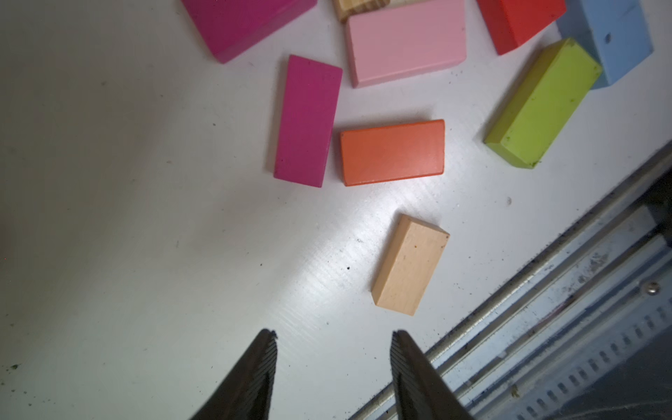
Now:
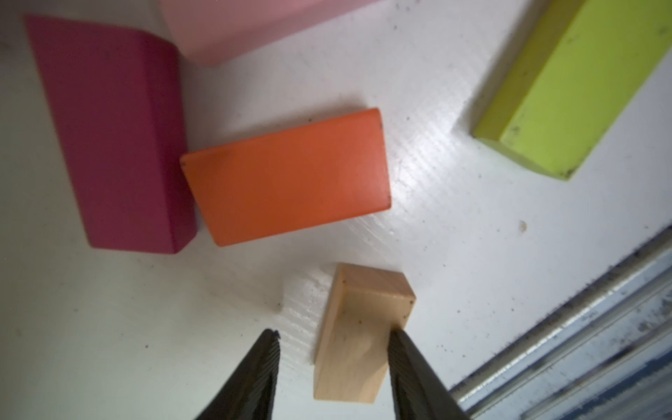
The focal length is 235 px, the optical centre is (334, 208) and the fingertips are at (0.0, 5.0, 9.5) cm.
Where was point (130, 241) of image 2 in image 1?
[298, 176]
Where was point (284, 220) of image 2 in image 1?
[385, 174]
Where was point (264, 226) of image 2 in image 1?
[374, 177]
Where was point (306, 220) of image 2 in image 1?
[397, 175]
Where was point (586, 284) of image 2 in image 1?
[546, 245]
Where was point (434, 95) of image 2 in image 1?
[465, 118]
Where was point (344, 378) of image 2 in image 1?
[398, 289]
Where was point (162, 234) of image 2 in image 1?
[317, 175]
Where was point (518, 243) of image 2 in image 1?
[506, 211]
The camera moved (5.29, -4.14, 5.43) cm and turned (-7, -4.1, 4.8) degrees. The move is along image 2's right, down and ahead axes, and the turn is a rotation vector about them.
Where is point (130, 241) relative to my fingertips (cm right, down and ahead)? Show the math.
In image 1: (298, 176)
Lens distortion: small
Without the rotation = (298, 176) rotated by (7, 4.1, -4.8) degrees = (311, 149)
Disparity in x = 311 - 130 = 181 px
Pixels from centre = 311 - 334 = -23 px
Depth = (focal length * move right - pixels from centre * move ahead) / disparity = (235 * 5.29 - (-23) * 5.43) / 181 = (1243.15 - (-124.89)) / 181 = 1368.04 / 181 = 7.6 cm
Right of the camera = (x - centre x) * depth / focal length = (130 - 334) * 7.6 / 235 = -6.6 cm
Down from the camera = (y - centre y) * depth / focal length = (241 - 208) * 7.6 / 235 = 1.1 cm
From the fingertips = (right, down, depth) - fingertips = (-6.6, 1.1, 7.6) - (0.0, 5.0, 9.5) = (-6.6, -3.9, -1.9) cm
Between the fingers? no
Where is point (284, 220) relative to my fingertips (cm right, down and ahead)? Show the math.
In image 1: (385, 174)
Lens distortion: small
Without the rotation = (385, 174) rotated by (7, 4.1, -4.8) degrees = (400, 138)
Disparity in x = 400 - 284 = 116 px
Pixels from centre = 400 - 334 = 66 px
Depth = (focal length * move right - pixels from centre * move ahead) / disparity = (235 * 5.29 - 66 * 5.43) / 116 = (1243.15 - 358.38) / 116 = 884.77 / 116 = 7.6 cm
Right of the camera = (x - centre x) * depth / focal length = (284 - 334) * 7.6 / 235 = -1.6 cm
Down from the camera = (y - centre y) * depth / focal length = (220 - 208) * 7.6 / 235 = 0.4 cm
From the fingertips = (right, down, depth) - fingertips = (-1.6, 0.4, 7.6) - (0.0, 5.0, 9.5) = (-1.6, -4.6, -1.9) cm
Between the fingers? no
